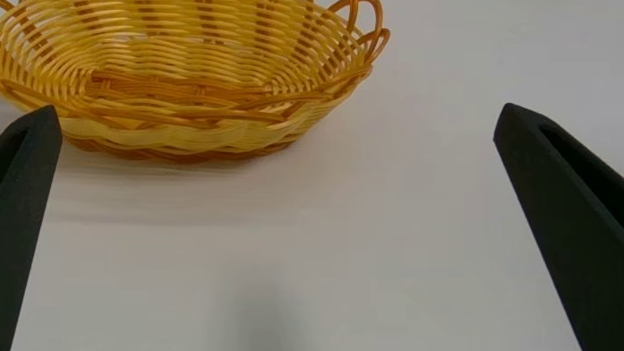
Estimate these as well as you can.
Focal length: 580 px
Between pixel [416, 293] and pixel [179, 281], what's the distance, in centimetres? 8.7cm.
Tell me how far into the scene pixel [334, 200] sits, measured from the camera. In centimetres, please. 24.8cm.
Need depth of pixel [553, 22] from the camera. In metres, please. 0.378m.
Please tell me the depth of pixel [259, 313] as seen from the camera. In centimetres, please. 20.5cm.
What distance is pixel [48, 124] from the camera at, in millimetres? 107mm.
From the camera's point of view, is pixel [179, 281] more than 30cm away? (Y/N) N.
